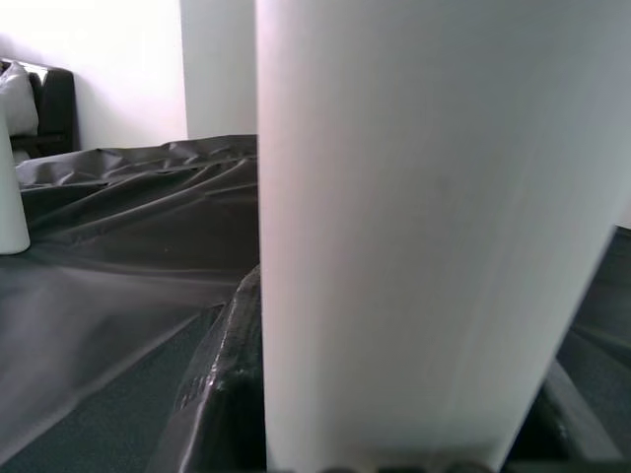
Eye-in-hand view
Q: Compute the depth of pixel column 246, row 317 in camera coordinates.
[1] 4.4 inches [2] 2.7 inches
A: 2
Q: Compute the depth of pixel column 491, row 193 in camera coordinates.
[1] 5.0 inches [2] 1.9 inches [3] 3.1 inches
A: 2
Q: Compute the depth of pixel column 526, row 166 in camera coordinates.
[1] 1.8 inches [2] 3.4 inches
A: 1
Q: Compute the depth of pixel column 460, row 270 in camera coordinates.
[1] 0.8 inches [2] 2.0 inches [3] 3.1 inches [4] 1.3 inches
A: 2
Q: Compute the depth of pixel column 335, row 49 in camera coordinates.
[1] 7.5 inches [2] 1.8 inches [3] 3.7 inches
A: 2
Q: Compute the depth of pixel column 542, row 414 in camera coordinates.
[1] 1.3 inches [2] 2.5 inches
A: 2
